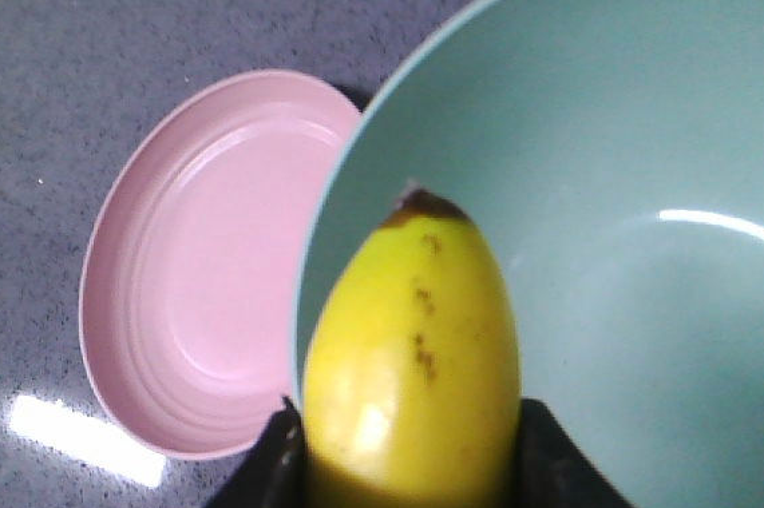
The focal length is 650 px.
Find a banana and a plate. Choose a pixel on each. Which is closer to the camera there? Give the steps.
Banana: at (411, 370), depth ≈ 9.0 cm
Plate: at (205, 264), depth ≈ 37.2 cm
Depths: 9.0 < 37.2
Answer: banana
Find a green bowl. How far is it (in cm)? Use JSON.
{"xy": [618, 235], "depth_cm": 24.5}
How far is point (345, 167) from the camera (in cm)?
22.3
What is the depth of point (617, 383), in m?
0.239
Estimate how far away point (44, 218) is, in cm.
47.2
